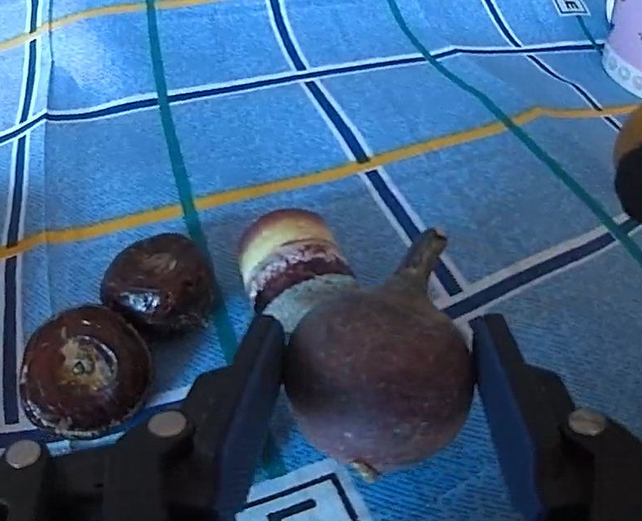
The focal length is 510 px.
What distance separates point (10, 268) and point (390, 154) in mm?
168

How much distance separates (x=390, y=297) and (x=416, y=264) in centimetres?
1.7

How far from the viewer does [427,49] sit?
0.28 m

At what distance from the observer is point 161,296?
0.475ft

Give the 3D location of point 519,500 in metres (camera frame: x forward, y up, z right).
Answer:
(0.073, -0.042, 0.032)

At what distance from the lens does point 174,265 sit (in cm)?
15.0

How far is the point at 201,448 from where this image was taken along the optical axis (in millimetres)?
79

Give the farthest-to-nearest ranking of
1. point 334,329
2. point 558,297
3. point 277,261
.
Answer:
point 558,297 → point 277,261 → point 334,329

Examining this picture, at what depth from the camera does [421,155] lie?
216 mm

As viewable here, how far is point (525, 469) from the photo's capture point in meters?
0.07

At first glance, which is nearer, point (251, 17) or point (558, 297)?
point (558, 297)

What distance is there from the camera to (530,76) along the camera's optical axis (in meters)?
0.27

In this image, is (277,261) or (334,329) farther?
(277,261)

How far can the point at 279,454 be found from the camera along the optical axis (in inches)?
5.27

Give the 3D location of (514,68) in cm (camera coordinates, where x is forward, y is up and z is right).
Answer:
(27.2, 11.5, 11.6)

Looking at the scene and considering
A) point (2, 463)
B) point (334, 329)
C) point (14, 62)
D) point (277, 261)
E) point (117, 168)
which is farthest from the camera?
point (14, 62)

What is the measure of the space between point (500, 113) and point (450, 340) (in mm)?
167

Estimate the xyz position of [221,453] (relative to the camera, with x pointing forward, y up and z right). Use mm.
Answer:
(78, -32, -17)

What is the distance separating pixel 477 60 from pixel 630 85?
0.12 m

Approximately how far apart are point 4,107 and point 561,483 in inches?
11.34

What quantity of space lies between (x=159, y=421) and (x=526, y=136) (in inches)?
8.23

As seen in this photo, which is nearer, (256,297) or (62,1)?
(256,297)

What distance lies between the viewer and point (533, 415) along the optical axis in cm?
8.0
